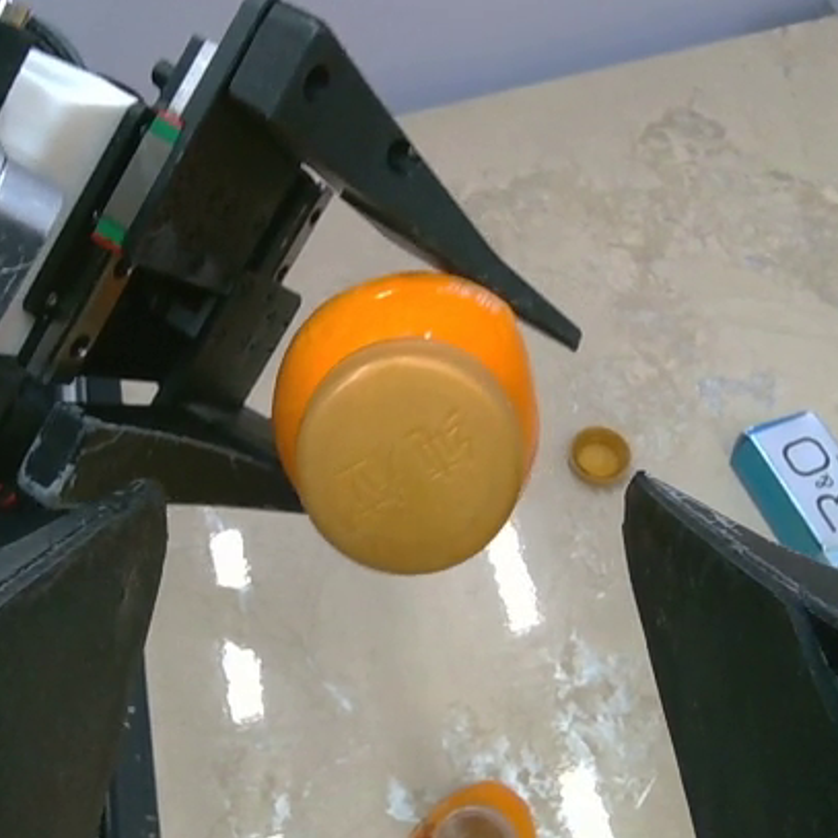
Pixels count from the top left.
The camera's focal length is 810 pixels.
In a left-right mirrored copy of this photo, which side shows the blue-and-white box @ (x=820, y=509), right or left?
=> left
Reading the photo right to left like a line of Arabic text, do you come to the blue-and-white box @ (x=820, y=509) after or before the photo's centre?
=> before
